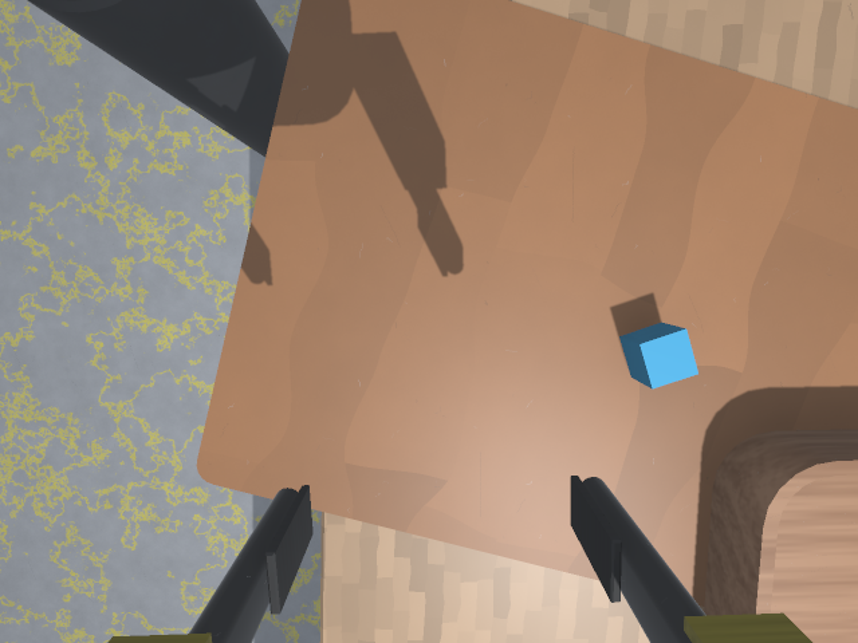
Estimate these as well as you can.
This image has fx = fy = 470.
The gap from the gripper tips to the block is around 13.8 centimeters.
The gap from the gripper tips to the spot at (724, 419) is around 19.0 centimeters.
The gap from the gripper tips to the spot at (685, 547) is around 19.6 centimeters.
